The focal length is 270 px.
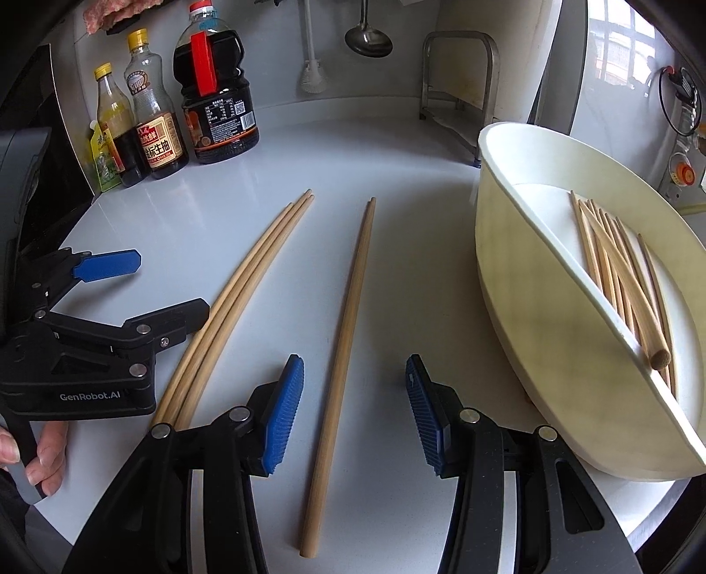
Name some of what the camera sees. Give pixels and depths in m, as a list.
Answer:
- worktop (397, 186): 0.234 m

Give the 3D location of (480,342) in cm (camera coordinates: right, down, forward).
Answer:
(6.9, 2.2, 13.6)

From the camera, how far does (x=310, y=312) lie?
15.2 cm

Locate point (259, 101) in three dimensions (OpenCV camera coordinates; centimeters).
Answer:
(-16.4, -34.4, 35.5)

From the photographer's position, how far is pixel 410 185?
0.772 feet

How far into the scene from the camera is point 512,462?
0.061 meters

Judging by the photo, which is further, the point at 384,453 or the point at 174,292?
the point at 174,292

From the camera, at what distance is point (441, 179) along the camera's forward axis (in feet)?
0.799

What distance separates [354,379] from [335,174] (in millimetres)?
209

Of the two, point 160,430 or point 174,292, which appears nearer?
point 160,430

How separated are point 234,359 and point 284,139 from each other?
34.0cm

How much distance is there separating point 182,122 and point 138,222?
19.2 cm

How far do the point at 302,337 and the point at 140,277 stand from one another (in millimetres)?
166

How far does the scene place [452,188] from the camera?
0.233m

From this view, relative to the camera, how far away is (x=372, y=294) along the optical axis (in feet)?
0.520

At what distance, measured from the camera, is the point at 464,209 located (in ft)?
0.694

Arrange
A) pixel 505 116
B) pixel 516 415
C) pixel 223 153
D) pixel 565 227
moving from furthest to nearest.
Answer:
pixel 223 153, pixel 505 116, pixel 565 227, pixel 516 415

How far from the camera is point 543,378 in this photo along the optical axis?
8.5 cm
